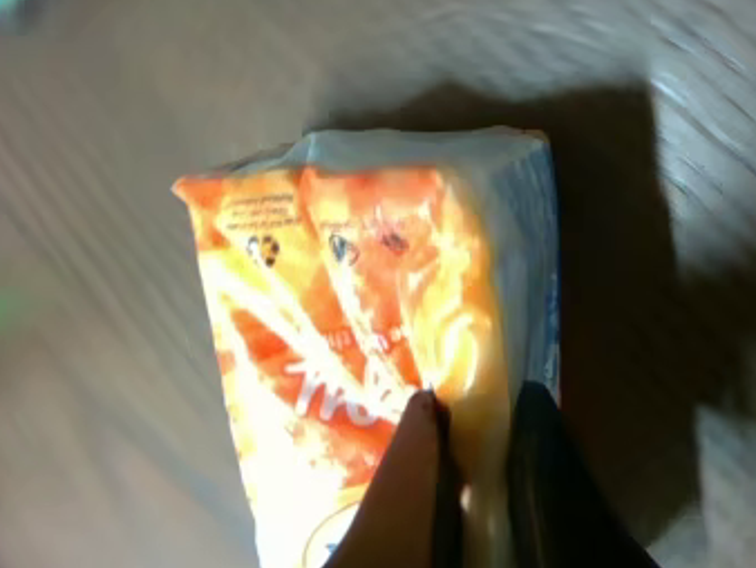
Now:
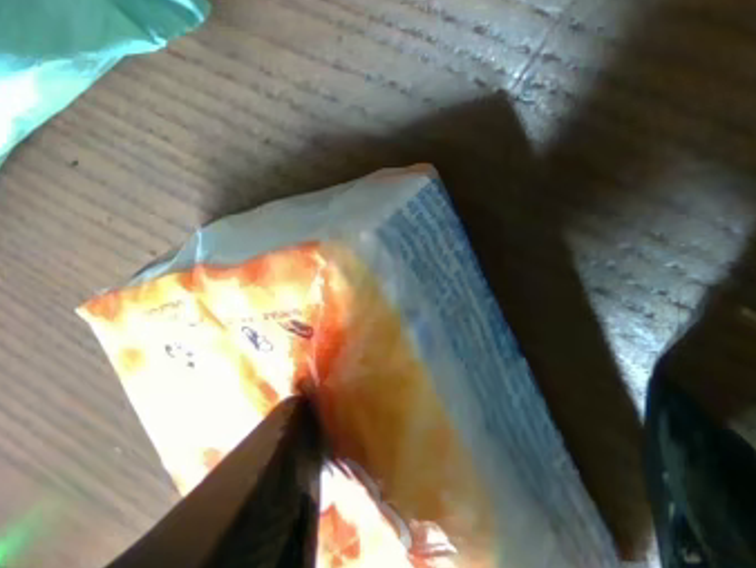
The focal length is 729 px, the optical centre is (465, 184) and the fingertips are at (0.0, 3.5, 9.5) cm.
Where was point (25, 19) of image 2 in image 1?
out of view
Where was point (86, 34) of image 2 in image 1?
out of view
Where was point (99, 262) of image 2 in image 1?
[182, 74]
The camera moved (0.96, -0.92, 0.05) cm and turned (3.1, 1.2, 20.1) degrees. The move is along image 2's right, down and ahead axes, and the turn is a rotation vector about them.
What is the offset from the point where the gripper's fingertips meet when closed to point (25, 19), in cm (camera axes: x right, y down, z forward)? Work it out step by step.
In image 1: out of view, so can't triangulate
Depth ~ 8.8 cm
Right of the camera = (x - centre x) * depth / focal length = (25 - 465) * 8.8 / 729 = -5.3 cm
Down from the camera = (y - centre y) * depth / focal length = (19 - 184) * 8.8 / 729 = -2.0 cm
Offset = (right, down, depth) - fingertips = (-5.3, -2.0, 8.8) - (0.0, 3.5, 9.5) = (-5.3, -5.5, -0.7) cm
Would the fingertips close on that exact spot? no
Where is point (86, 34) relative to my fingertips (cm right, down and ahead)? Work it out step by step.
In image 1: out of view, so can't triangulate
Depth ~ 9.2 cm
Right of the camera = (x - centre x) * depth / focal length = (86 - 465) * 9.2 / 729 = -4.8 cm
Down from the camera = (y - centre y) * depth / focal length = (34 - 184) * 9.2 / 729 = -1.9 cm
Offset = (right, down, depth) - fingertips = (-4.8, -1.9, 9.2) - (0.0, 3.5, 9.5) = (-4.8, -5.4, -0.3) cm
Would the fingertips close on that exact spot? no
